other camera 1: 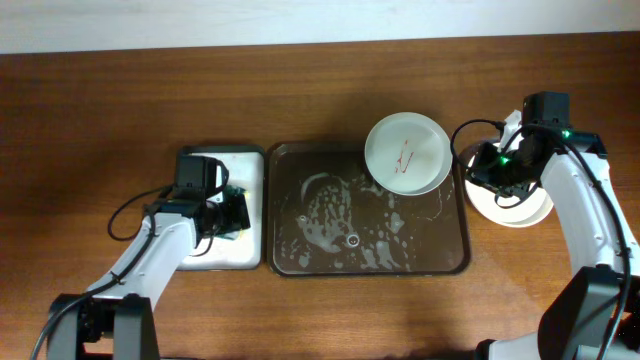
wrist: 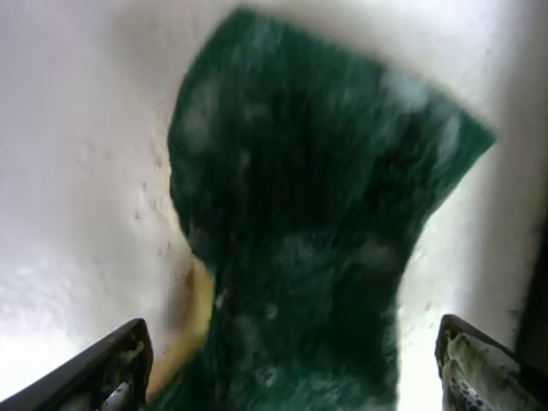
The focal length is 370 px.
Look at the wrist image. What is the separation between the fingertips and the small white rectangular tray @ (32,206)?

About 76 millimeters.

